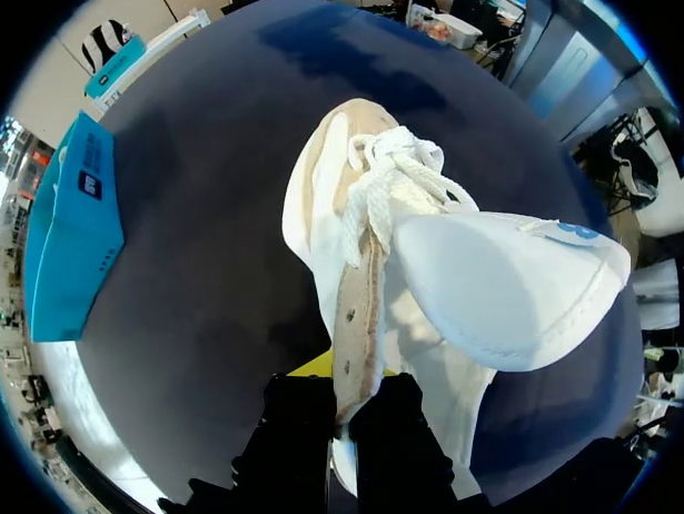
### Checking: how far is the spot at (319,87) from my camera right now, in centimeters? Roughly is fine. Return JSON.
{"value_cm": 26}

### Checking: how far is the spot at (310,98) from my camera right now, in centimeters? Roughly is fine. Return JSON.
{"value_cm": 26}

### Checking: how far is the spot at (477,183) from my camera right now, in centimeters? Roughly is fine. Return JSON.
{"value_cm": 22}

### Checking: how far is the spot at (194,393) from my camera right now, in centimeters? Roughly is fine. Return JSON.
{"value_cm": 20}

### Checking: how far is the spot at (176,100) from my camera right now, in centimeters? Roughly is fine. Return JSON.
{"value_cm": 29}

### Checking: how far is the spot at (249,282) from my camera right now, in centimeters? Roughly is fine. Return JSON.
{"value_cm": 22}

